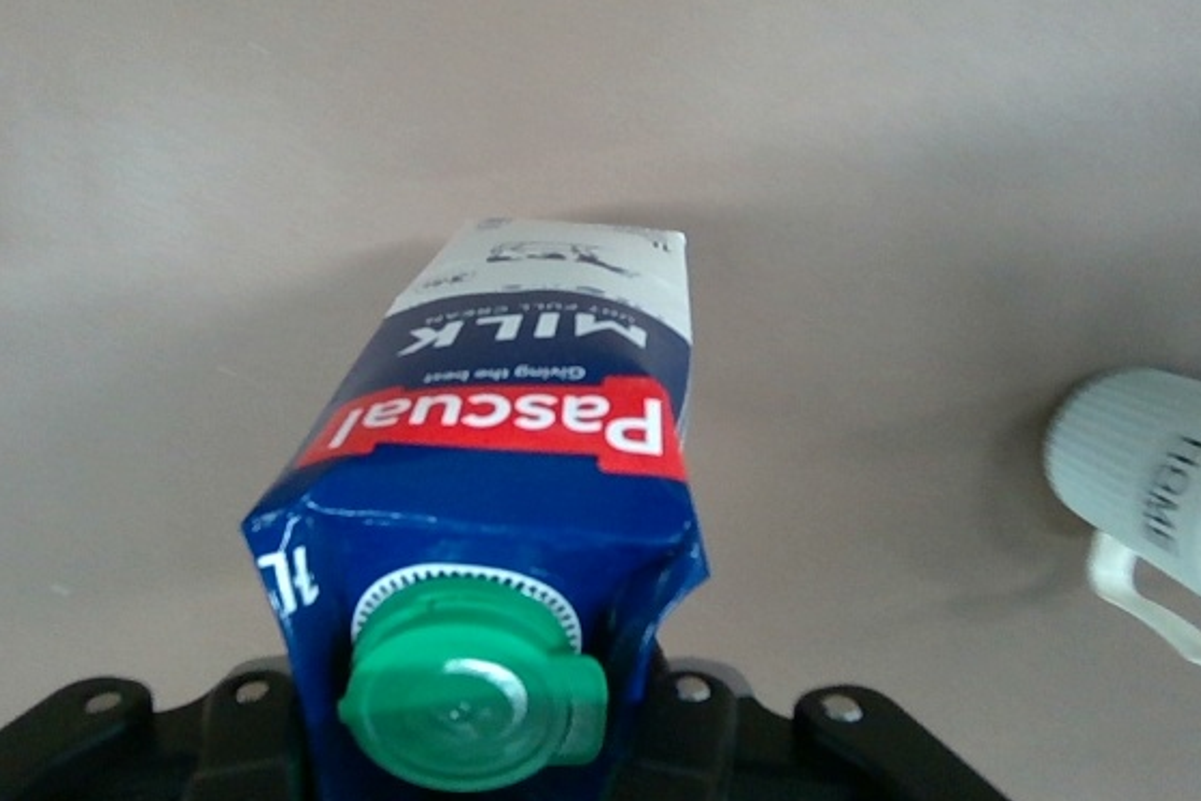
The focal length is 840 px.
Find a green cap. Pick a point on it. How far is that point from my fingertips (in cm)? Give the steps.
Where the fingertips would meet: at (501, 652), depth ≈ 16.4 cm
Green cap: at (472, 694), depth ≈ 10.6 cm
Forward = object depth - fingertip depth = 10.6 - 16.4 = -5.8 cm
Right of the fingertips ≈ 0.0 cm
Down from the fingertips ≈ -1.6 cm
Straight-line distance = √(forward² + right² + down²) = √((-5.8)² + 0.0² + (-1.6)²) = 6.0 cm
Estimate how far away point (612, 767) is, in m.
0.091
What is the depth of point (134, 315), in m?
0.365
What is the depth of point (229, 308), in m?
0.365
